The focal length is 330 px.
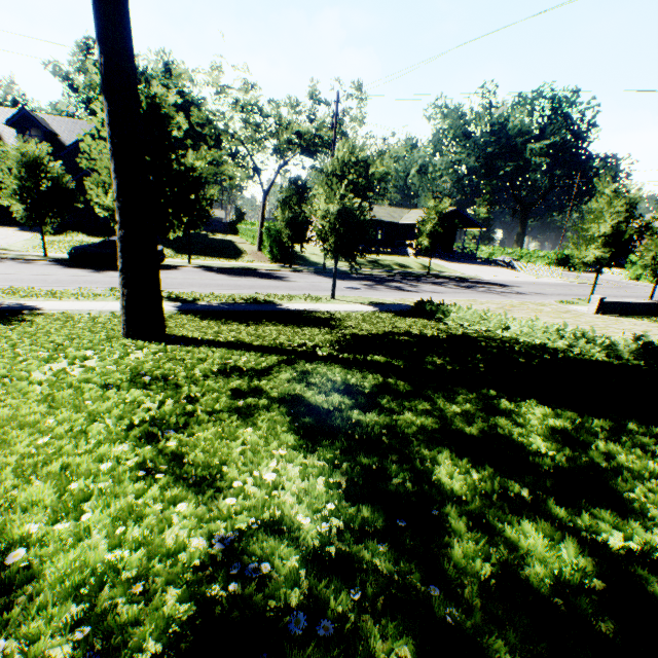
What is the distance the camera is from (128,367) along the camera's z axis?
5.00 meters

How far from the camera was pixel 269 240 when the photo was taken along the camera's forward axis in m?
28.0

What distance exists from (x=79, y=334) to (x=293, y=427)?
6.42 metres

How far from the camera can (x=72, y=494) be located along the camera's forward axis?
2.19 metres

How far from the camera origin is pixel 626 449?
3.07 m

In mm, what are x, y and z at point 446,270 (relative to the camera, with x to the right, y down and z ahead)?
(12557, -6196, 35094)

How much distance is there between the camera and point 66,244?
25656 mm

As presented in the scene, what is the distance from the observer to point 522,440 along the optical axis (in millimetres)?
3043

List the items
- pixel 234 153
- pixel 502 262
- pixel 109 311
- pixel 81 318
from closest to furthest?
pixel 81 318, pixel 109 311, pixel 234 153, pixel 502 262

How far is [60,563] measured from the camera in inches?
66.4

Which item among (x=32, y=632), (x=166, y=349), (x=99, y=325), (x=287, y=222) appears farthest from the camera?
(x=287, y=222)

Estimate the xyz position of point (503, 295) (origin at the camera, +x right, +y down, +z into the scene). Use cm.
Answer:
(1117, -214, 2109)

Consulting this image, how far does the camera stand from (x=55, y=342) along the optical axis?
20.1ft

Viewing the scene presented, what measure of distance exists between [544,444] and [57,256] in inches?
1041

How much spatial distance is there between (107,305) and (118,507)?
34.7 ft

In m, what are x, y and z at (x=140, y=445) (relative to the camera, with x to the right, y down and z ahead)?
(-1.61, 1.00, 2.81)

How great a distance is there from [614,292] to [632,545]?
3558 centimetres

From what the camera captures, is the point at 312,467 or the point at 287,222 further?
the point at 287,222

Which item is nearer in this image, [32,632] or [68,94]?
[32,632]

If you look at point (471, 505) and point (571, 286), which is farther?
point (571, 286)

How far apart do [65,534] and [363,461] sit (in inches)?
77.9

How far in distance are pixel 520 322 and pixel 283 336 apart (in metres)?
6.54

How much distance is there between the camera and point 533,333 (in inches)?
331
